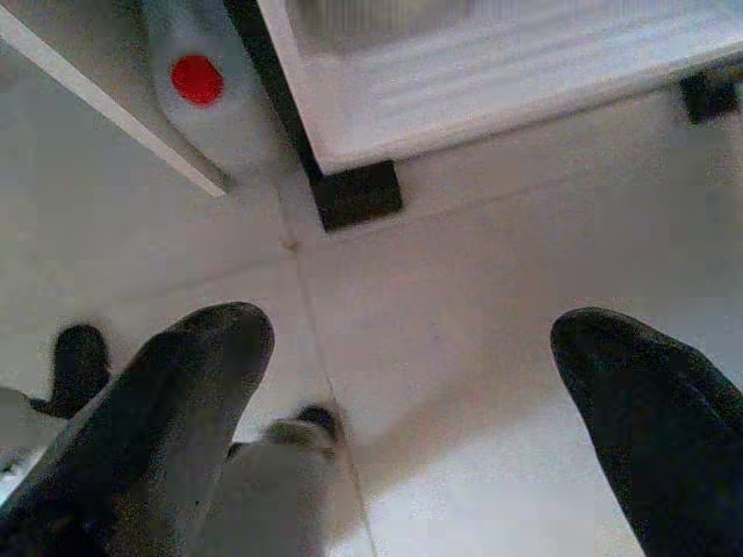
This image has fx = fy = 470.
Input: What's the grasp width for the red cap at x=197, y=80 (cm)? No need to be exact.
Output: 4cm.
